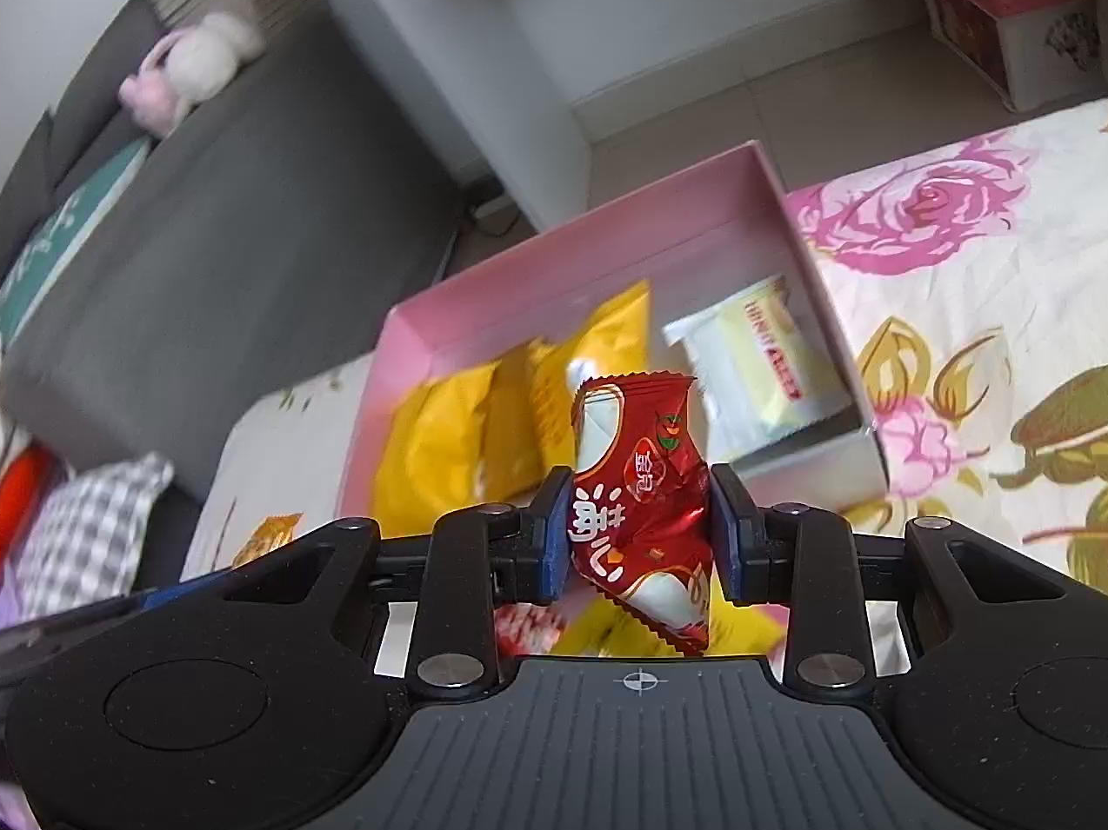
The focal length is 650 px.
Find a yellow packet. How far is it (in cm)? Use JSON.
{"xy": [609, 345], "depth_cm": 28.1}
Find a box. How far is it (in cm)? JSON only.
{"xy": [706, 231], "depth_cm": 36.6}
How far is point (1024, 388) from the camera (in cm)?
22.3
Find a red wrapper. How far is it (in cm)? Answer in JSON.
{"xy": [638, 537], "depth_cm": 11.7}
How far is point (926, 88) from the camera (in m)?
0.91
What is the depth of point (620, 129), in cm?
120.6
